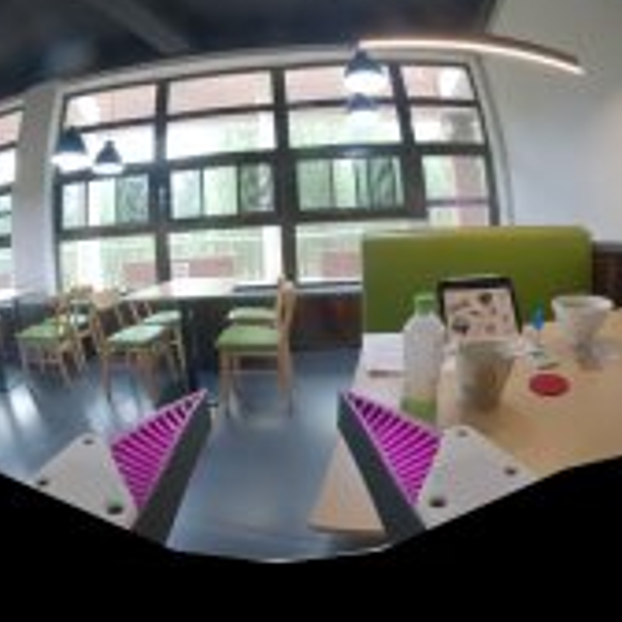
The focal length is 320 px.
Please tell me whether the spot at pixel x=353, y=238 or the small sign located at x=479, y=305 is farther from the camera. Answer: the spot at pixel x=353, y=238
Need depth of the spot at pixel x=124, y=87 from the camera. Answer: around 8.5 ft
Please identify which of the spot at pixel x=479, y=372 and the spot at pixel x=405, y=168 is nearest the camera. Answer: the spot at pixel x=479, y=372
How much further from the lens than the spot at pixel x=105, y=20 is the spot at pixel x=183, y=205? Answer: around 5.2 ft
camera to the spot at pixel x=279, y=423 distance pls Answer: around 6.3 ft
